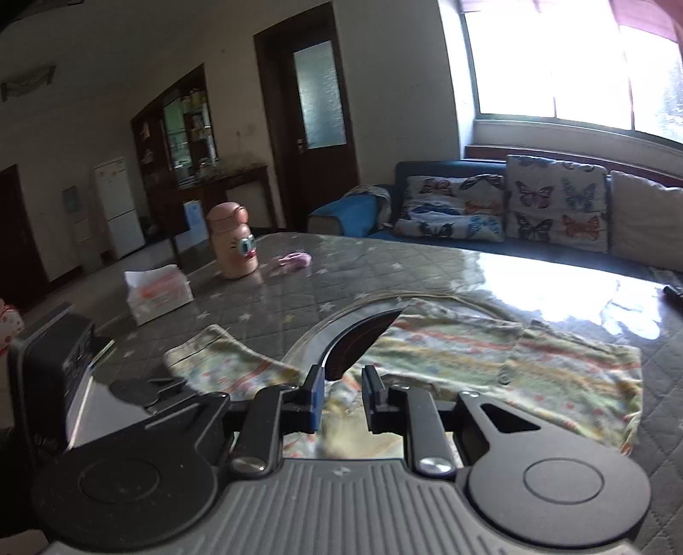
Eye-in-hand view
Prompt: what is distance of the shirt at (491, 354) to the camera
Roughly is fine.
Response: 33 centimetres

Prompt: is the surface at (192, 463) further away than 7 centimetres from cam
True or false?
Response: false

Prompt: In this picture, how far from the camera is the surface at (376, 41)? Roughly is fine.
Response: 163 centimetres

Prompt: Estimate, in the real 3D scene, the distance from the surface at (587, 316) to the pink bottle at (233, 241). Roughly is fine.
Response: 63 centimetres

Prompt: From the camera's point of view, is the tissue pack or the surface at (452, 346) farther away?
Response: the tissue pack

